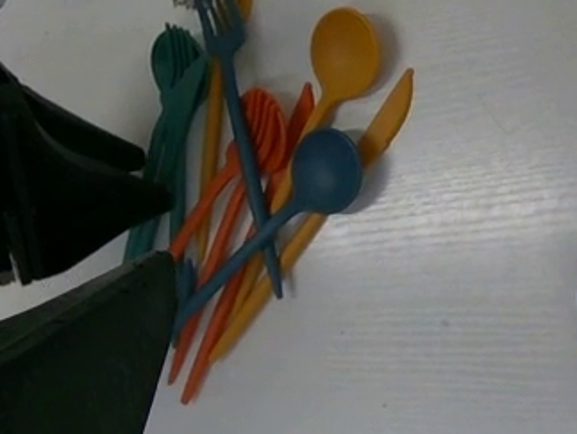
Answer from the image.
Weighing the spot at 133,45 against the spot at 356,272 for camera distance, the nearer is the spot at 356,272.
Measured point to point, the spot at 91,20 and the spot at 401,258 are 25 cm apart.
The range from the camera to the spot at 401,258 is 34 cm.
